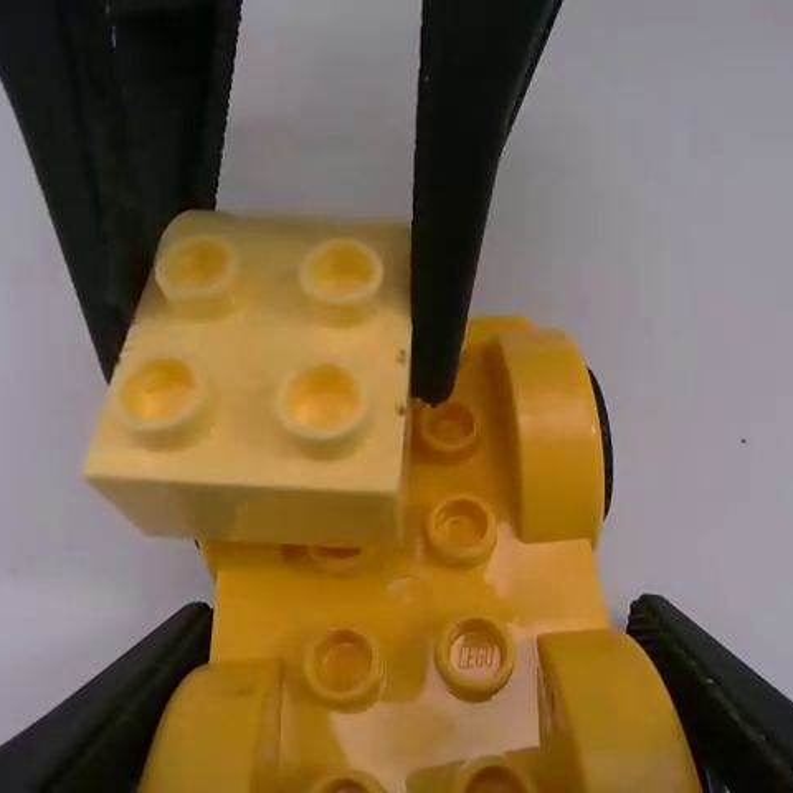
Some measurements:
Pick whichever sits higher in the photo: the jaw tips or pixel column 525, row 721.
The jaw tips.
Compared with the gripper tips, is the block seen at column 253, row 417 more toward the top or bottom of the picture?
Top.
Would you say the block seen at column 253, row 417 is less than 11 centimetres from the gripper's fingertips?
Yes.
